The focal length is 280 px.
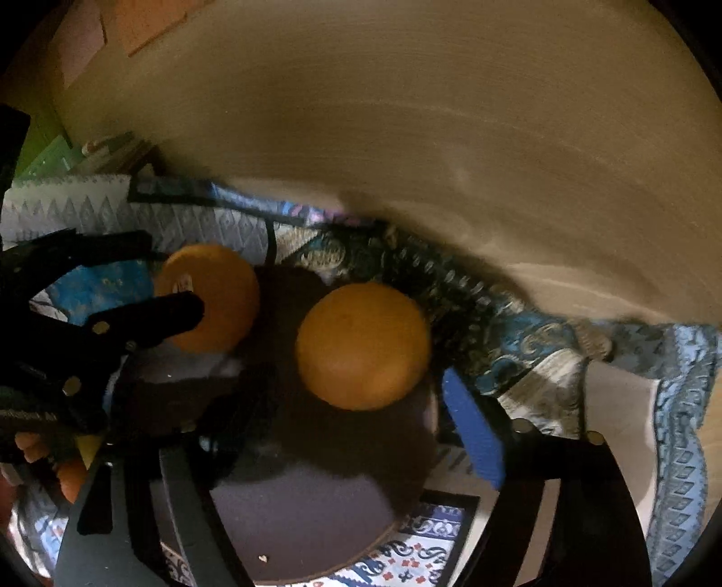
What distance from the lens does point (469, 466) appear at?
0.380 ft

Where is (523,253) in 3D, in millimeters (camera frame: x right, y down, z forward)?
(99, -27, 140)

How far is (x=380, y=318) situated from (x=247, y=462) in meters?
0.101

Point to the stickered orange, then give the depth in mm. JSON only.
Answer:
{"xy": [211, 289], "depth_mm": 136}

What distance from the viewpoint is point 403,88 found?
0.098 m

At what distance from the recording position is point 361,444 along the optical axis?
122mm

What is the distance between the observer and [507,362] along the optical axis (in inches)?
6.10

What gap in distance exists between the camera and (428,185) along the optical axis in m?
0.135

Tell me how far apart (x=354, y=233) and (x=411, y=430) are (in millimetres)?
118

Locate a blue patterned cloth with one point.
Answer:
(541,342)

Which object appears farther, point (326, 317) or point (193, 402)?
point (193, 402)

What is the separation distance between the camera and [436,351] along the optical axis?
16.3 centimetres

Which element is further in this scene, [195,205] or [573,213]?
[195,205]

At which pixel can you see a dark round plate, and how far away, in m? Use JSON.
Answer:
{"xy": [307, 510], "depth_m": 0.100}

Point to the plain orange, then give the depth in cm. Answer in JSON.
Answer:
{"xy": [361, 345], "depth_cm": 11.1}

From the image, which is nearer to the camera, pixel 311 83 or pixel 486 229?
pixel 311 83

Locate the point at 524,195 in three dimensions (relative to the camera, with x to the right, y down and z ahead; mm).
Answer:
(85, -52, 114)

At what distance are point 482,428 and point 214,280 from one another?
5.54 inches

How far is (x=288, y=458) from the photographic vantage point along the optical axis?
0.123 meters

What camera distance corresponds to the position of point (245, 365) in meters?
0.158

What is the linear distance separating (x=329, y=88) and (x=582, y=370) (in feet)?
0.750
